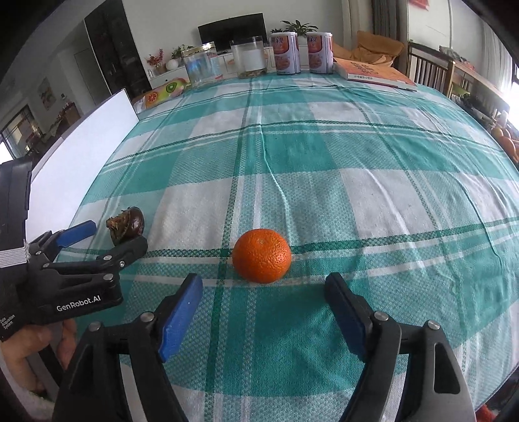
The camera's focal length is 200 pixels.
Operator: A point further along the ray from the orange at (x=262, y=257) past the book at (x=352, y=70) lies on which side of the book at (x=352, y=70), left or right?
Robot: right
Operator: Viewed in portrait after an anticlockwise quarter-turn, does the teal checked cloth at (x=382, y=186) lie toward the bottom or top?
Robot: top
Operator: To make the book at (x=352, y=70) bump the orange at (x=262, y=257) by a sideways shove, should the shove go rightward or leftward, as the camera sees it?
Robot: leftward
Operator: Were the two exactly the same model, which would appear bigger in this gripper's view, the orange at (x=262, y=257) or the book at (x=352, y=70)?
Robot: the orange
